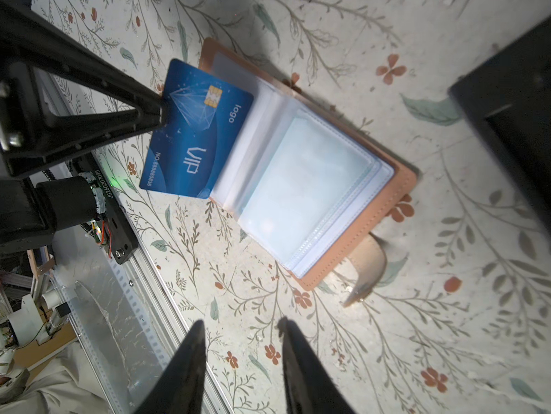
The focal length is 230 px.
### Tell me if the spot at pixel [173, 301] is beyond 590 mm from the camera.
no

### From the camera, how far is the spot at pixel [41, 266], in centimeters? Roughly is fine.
Roughly 46 cm from the viewpoint.

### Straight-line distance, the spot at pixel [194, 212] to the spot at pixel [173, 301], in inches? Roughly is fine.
I'd say 5 in.

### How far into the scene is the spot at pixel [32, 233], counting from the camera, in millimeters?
Maybe 233 mm.

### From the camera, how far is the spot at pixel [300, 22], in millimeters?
I'd say 139 mm.

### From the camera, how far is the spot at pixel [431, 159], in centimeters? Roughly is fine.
The camera is 13 cm from the spot at pixel [431, 159].

